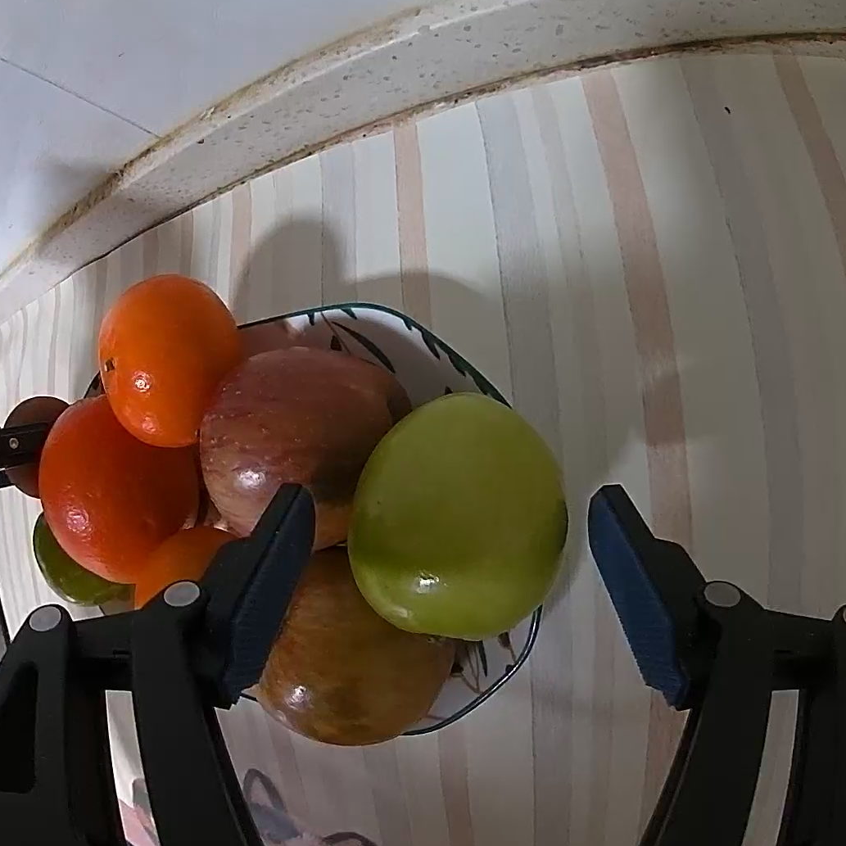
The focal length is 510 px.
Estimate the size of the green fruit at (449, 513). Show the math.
Physical span: about 4.9 cm
Endpoints: (354, 498), (566, 532)
Span in the image = sqrt((566 - 354)^2 + (532 - 498)^2) = 215 px
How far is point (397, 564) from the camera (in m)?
0.102
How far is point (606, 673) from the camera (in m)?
0.150
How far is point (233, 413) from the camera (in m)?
0.134
